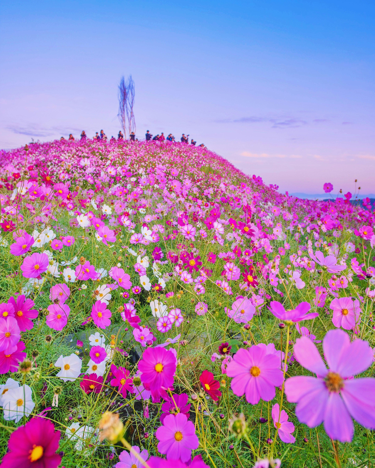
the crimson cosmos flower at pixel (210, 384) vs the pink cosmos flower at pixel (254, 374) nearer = the pink cosmos flower
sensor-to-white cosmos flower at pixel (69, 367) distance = 0.613 metres
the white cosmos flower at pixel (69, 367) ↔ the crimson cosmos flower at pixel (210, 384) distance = 0.306 metres
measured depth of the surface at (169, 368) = 0.411 metres
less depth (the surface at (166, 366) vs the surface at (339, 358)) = the surface at (339, 358)
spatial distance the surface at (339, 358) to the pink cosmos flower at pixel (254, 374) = 0.113 metres
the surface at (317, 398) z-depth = 0.287 metres
